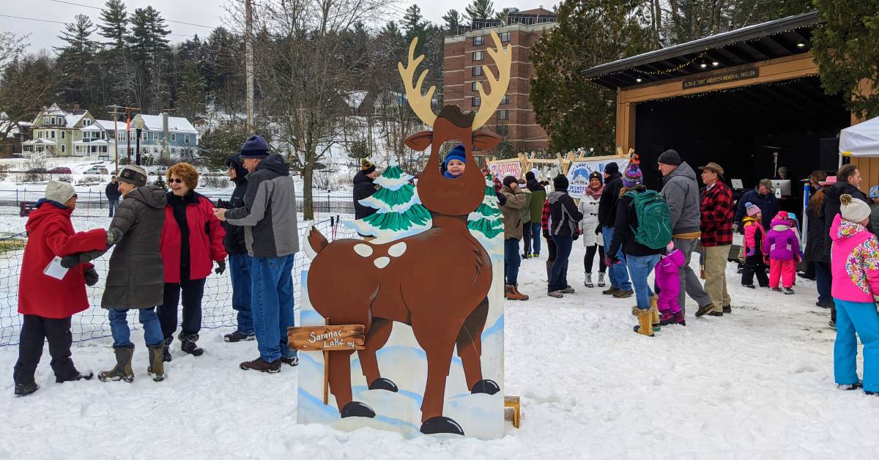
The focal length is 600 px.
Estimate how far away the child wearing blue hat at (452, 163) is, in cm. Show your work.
Edge pixels: (461, 144), (448, 178)
True size ≈ 22.7 cm
Size in pixels = sqrt((461 - 448)^2 + (178 - 144)^2) = 36 px
Distance = focal length * true size / size in pixels = 600 * 22.7 / 36 = 378.3 cm
